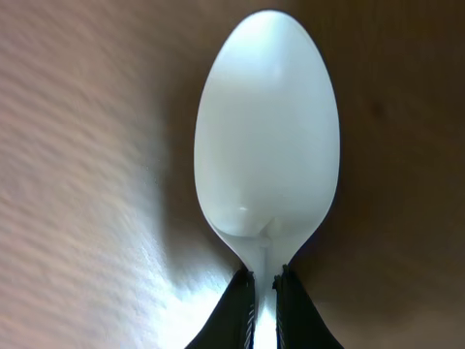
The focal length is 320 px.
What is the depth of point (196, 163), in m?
0.084
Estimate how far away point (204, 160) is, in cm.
8.3
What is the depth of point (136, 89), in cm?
8.1
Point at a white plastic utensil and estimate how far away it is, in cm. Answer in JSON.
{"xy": [266, 131], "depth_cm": 7.9}
